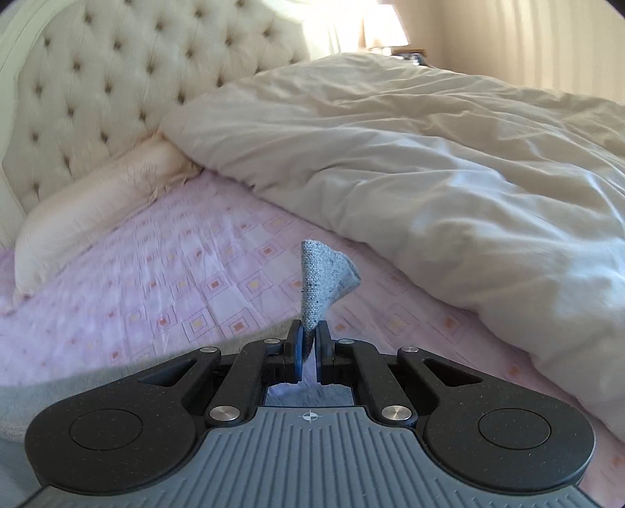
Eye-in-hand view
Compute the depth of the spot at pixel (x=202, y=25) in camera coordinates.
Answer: Maybe 77.8 cm.
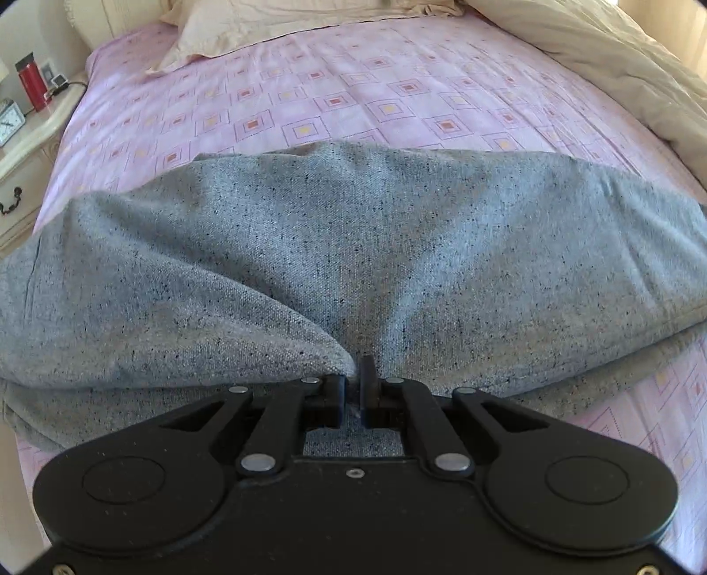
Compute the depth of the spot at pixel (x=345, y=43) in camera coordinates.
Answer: Maybe 39.6 cm.
